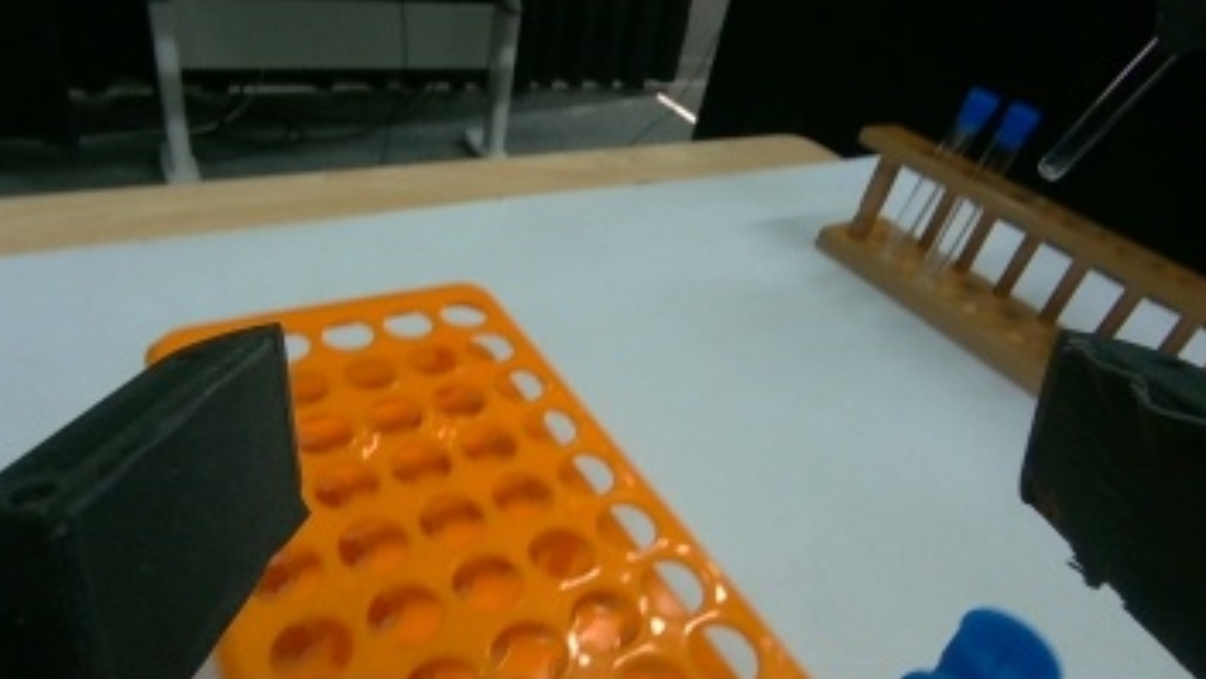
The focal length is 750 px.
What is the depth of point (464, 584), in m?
0.19
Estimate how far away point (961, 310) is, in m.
0.44
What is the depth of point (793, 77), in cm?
138.2
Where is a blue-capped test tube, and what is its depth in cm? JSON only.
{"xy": [981, 104], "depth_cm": 41.0}
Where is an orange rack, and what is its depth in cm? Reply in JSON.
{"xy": [495, 598], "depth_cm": 19.2}
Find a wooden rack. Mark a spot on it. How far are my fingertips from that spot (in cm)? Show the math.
Where the fingertips would meet: at (653, 376), depth ~ 11.4 cm
Wooden rack: at (1005, 327), depth ~ 43.5 cm
Forward = object depth - fingertip depth = 43.5 - 11.4 = 32.1 cm
Right of the fingertips ~ 23.5 cm
Down from the fingertips ~ -0.7 cm
Straight-line distance = sqrt(forward**2 + right**2 + down**2) = sqrt(32.1**2 + 23.5**2 + (-0.7)**2) = 39.8 cm
